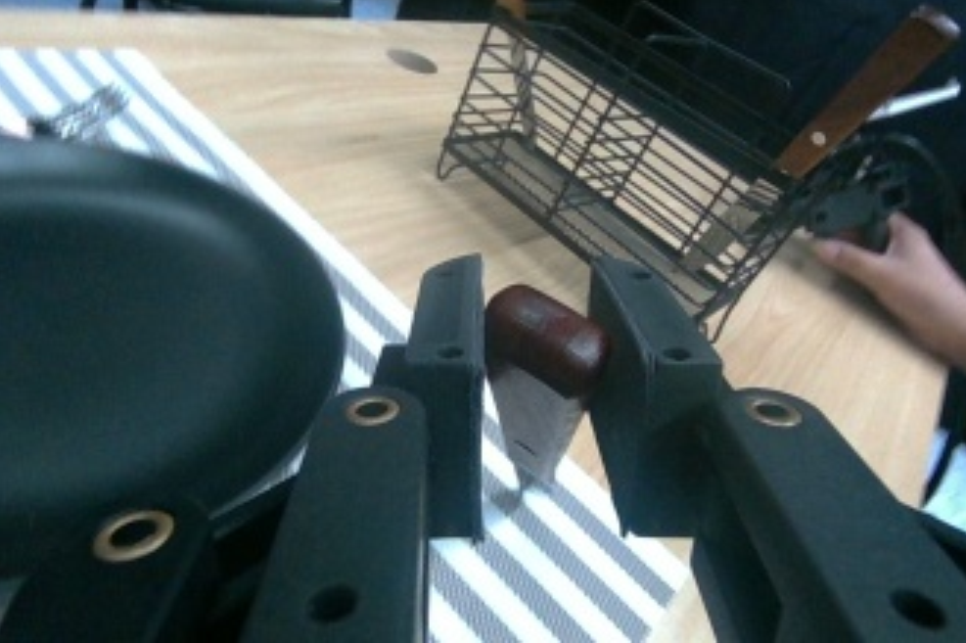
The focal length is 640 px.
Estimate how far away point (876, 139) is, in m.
0.49
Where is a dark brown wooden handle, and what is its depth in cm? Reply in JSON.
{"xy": [926, 33], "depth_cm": 21.8}
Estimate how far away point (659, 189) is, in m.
0.58
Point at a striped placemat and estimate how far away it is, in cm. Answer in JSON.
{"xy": [556, 582], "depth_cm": 24.3}
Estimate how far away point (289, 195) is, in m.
0.37
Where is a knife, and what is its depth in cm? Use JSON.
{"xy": [547, 344], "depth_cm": 9.3}
